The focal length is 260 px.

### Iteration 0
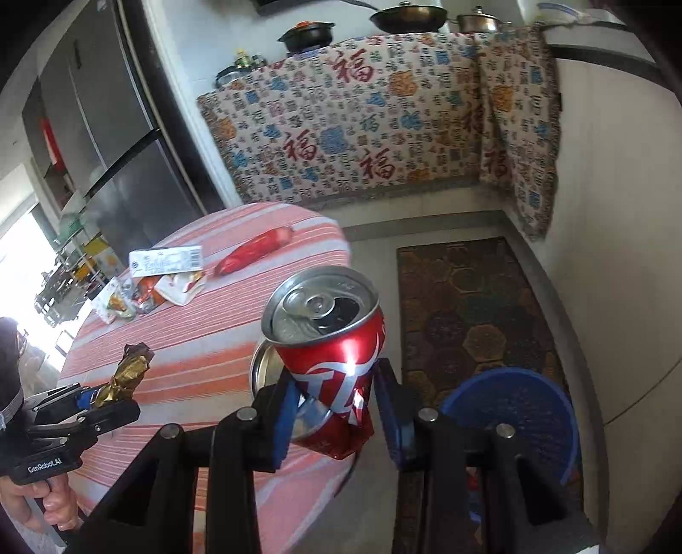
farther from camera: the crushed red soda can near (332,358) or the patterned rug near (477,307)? patterned rug
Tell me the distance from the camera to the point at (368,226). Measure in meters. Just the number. 1.051

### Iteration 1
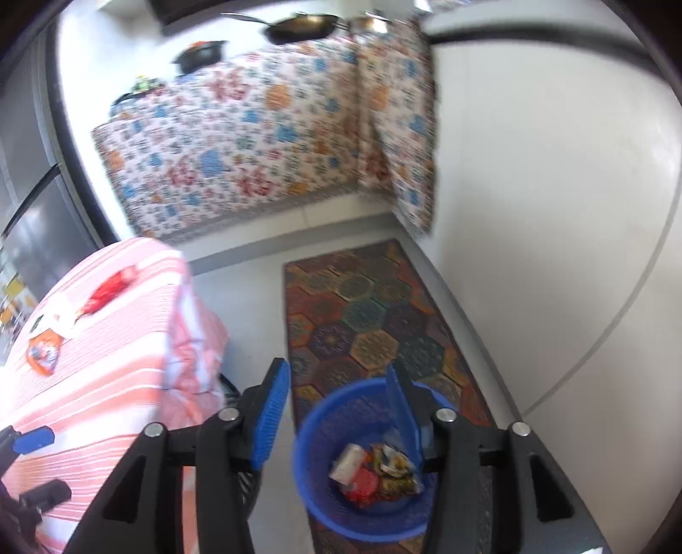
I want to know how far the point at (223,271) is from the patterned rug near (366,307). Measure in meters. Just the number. 0.656
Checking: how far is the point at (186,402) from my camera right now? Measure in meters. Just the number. 0.287
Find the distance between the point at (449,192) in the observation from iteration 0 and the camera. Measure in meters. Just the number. 0.868

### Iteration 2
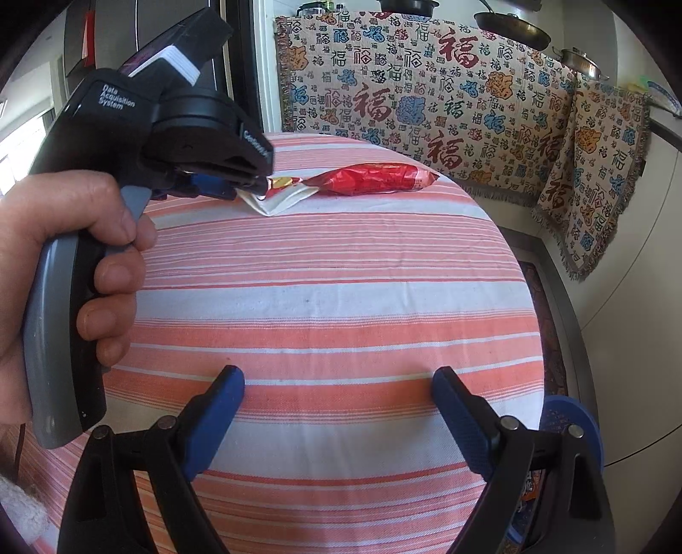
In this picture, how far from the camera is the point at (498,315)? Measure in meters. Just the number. 0.143
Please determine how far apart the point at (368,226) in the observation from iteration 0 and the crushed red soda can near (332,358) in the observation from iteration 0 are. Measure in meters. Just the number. 1.013

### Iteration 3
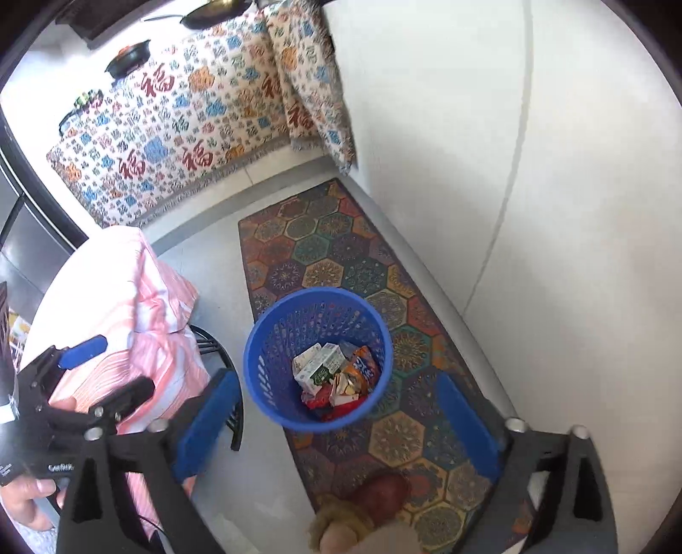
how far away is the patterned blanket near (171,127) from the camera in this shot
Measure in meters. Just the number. 0.648
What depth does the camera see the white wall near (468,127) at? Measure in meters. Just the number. 0.261
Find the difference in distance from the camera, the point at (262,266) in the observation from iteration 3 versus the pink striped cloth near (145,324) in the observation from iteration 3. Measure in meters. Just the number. 0.504
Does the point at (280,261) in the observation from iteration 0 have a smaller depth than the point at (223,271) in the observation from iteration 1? Yes.
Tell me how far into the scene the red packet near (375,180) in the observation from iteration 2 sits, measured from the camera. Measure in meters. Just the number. 0.224
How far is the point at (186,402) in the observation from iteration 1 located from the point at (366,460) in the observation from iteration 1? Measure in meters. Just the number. 0.358
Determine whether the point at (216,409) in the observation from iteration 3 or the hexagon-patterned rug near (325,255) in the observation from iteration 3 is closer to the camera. point at (216,409) in the observation from iteration 3
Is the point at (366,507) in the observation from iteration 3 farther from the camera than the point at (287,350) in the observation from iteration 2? Yes.
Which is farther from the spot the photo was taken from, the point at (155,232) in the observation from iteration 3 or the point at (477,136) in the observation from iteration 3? point at (155,232) in the observation from iteration 3
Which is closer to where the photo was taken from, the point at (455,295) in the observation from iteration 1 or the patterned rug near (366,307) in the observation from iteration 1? point at (455,295) in the observation from iteration 1
